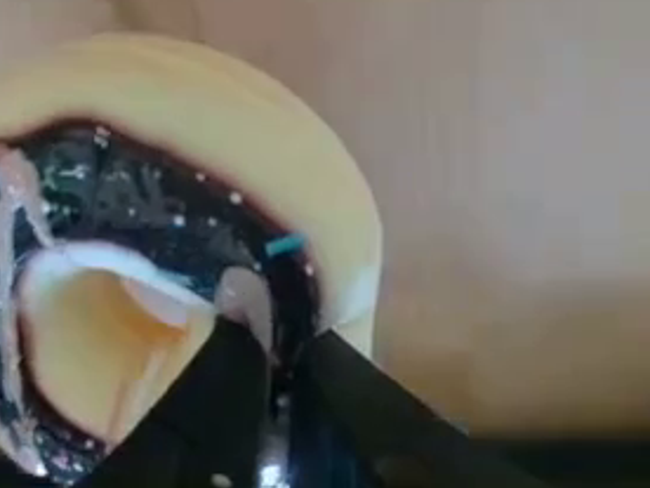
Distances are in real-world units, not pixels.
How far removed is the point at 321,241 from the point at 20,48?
76mm

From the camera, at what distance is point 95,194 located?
0.101 meters

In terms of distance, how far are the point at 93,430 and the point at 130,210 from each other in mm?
42

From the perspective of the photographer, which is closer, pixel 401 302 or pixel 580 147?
pixel 580 147

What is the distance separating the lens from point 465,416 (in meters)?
0.217

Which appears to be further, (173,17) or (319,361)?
(173,17)

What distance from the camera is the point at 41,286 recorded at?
0.373ft

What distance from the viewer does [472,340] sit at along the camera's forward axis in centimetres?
19.6

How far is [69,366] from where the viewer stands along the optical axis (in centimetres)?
12.0

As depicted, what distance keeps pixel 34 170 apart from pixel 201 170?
24 millimetres

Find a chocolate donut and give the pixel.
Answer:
[137,295]

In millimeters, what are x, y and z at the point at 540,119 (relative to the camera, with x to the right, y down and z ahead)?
(41, -24, 157)

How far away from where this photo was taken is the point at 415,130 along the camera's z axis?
155 millimetres

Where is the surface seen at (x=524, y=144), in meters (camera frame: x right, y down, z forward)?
(0.039, -0.020, 0.161)

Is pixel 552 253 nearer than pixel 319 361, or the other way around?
pixel 319 361

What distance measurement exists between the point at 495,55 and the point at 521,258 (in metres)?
0.052

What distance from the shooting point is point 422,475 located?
6.7 cm

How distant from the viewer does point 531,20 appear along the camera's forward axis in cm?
14.1
